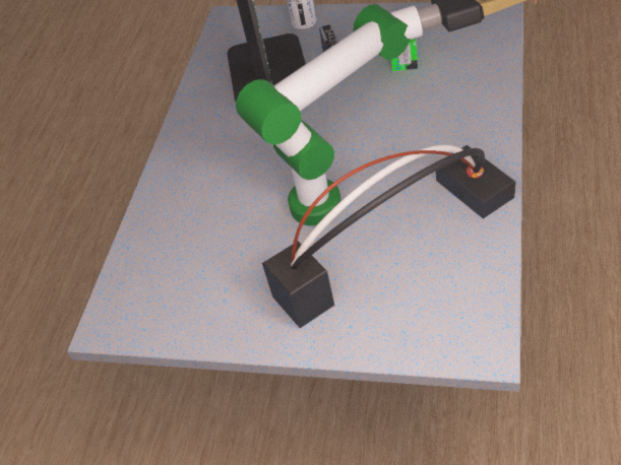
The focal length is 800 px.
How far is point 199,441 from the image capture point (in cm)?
204.4

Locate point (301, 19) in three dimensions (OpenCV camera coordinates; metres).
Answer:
(-0.021, -0.494, 1.860)

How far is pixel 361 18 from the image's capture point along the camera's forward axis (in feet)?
4.881

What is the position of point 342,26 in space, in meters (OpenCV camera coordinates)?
(0.074, -0.482, 1.873)

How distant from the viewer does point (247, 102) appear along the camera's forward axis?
1279mm

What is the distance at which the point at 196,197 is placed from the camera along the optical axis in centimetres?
157.7

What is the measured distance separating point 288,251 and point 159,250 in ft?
0.998

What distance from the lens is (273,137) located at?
4.203 ft

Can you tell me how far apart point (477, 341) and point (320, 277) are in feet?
0.889

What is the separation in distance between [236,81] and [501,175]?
658 millimetres

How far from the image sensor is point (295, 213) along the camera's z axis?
58.01 inches

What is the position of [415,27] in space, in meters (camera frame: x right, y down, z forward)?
(0.193, -0.378, 1.473)

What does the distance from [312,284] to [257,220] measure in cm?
27.3

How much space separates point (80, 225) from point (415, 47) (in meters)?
1.384

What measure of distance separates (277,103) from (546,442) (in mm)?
1141

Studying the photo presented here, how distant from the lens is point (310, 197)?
4.752ft

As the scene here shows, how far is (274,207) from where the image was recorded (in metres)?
1.528

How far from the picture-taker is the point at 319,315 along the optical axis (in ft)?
4.419
